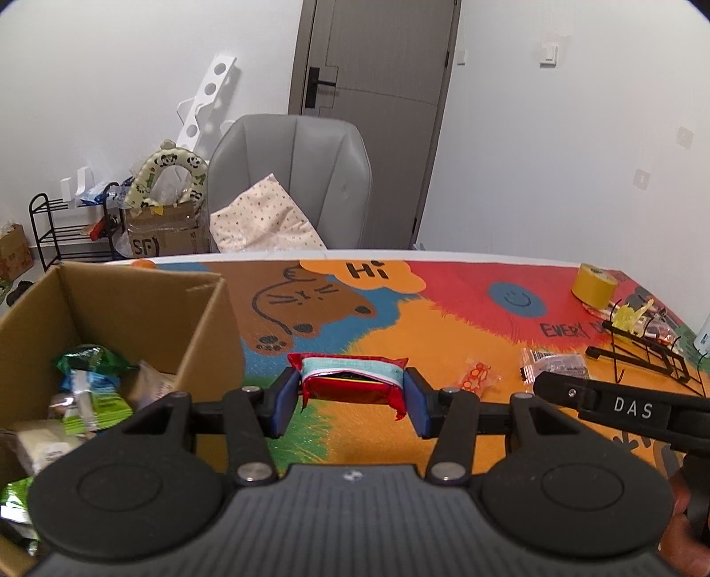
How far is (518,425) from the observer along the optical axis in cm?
7.7

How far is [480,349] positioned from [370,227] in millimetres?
1753

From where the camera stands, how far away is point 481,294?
43.0 centimetres

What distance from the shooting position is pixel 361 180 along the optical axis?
85.4cm

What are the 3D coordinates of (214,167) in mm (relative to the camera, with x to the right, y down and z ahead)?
(-373, -353, 796)

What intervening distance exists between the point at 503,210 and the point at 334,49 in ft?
3.87

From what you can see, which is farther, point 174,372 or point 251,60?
point 251,60

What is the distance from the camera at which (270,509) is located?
0.05 meters

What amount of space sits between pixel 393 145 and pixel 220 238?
4.274ft

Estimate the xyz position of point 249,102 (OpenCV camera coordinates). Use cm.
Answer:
(-53.5, -100.7, 144.3)

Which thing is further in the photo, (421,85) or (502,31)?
(421,85)

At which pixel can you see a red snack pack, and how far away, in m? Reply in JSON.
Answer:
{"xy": [352, 381], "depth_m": 0.143}

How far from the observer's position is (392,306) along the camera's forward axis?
377 mm

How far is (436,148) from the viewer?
1785 mm

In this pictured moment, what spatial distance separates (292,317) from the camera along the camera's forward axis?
0.34 m

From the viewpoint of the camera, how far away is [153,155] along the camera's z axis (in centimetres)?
114.3

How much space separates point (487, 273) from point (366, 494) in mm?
491

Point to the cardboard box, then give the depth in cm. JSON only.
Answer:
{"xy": [133, 302], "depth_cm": 19.9}

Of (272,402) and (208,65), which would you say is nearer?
(272,402)
